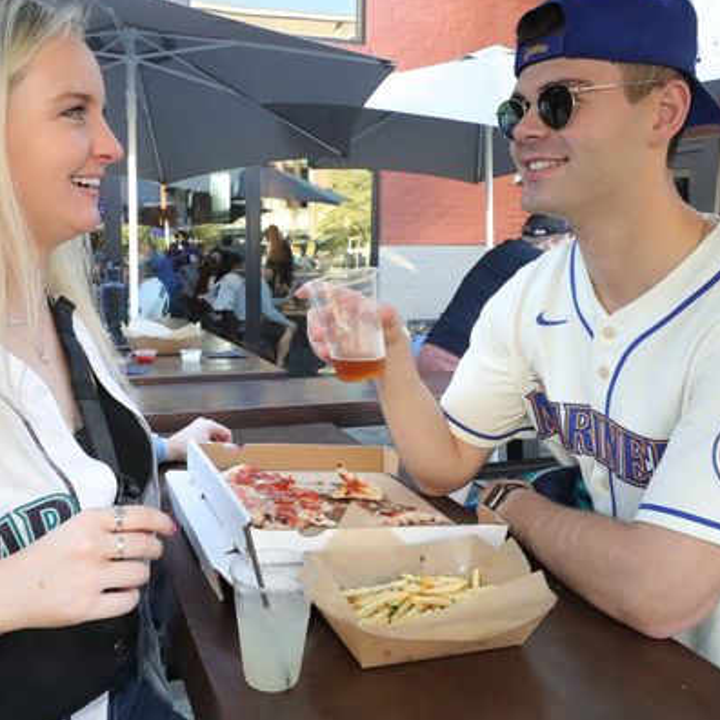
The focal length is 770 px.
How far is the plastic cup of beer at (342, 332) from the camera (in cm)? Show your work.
Opposite edges: (336, 274), (355, 381)
True span ~ 23.8 cm
Apparent span = sqrt((355 - 336)**2 + (381 - 274)**2) = 109 px
Depth = focal length * true span / apparent span = 770 * 23.8 / 109 = 168.1 cm
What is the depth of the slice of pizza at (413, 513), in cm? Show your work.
Opposite edges: (372, 513), (445, 518)
True span ~ 15.2 cm
Apparent span = sqrt((445 - 372)**2 + (518 - 513)**2) = 73 px
Depth = focal length * true span / apparent span = 770 * 15.2 / 73 = 160.3 cm
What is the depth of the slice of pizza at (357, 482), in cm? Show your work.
Opposite edges: (333, 490), (384, 496)
True span ~ 11.5 cm
Apparent span = sqrt((384 - 333)**2 + (496 - 490)**2) = 51 px
Depth = focal length * true span / apparent span = 770 * 11.5 / 51 = 173.6 cm
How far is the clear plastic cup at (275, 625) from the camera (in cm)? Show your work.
Opposite edges: (246, 559), (263, 693)
True span ~ 18.8 cm
Apparent span = sqrt((263 - 246)**2 + (693 - 559)**2) = 135 px
Depth = focal length * true span / apparent span = 770 * 18.8 / 135 = 107.2 cm
